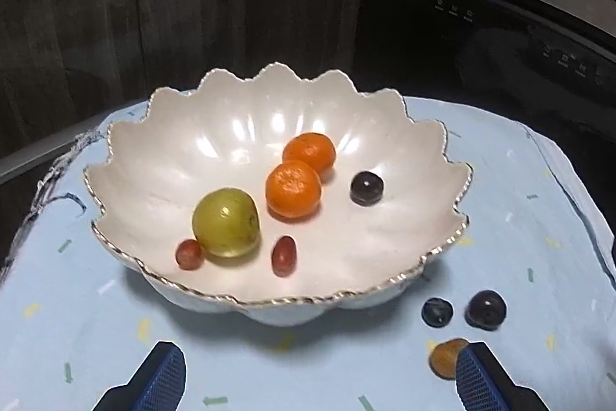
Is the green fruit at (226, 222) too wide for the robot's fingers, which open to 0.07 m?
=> Nope.
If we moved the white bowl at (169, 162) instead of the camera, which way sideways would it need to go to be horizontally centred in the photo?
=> Right.
